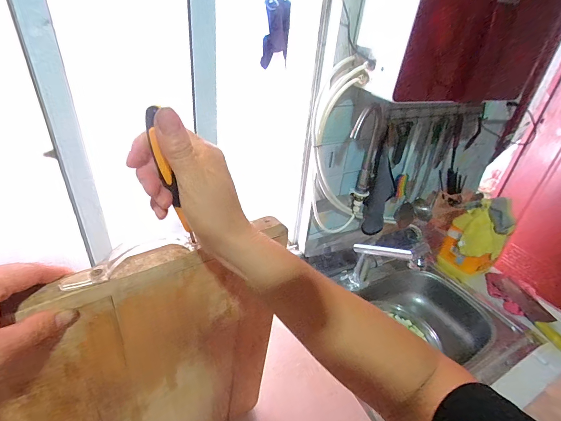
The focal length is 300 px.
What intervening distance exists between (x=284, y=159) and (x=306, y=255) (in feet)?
1.068

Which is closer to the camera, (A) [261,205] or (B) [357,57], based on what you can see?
(B) [357,57]

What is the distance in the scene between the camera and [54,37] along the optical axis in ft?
1.476

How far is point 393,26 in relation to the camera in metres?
0.586

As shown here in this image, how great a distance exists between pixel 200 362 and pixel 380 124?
2.407ft

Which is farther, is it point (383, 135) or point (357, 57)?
point (383, 135)

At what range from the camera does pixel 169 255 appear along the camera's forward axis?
0.291 m

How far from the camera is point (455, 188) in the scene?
3.980 feet

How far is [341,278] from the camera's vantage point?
101.4cm

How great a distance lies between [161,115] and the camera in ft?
0.672

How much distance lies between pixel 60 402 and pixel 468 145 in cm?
133.1

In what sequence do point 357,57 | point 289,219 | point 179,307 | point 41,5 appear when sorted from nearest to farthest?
point 179,307 < point 41,5 < point 357,57 < point 289,219

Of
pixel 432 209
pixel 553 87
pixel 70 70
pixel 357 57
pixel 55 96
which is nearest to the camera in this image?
pixel 55 96

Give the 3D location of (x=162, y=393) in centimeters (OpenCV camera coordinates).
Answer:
(-15.9, 24.7, 40.1)

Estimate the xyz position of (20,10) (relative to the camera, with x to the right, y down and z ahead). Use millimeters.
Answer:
(-364, -280, 417)

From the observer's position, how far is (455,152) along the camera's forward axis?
1.114m

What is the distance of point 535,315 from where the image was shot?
966 millimetres

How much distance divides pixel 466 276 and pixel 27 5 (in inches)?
53.42

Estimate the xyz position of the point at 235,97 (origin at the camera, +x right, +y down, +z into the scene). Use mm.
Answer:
(-137, -347, 914)

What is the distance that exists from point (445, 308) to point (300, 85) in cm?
88.9

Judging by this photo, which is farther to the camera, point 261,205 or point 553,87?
point 553,87

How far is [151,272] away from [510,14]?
815 millimetres

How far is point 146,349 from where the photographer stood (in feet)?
1.105
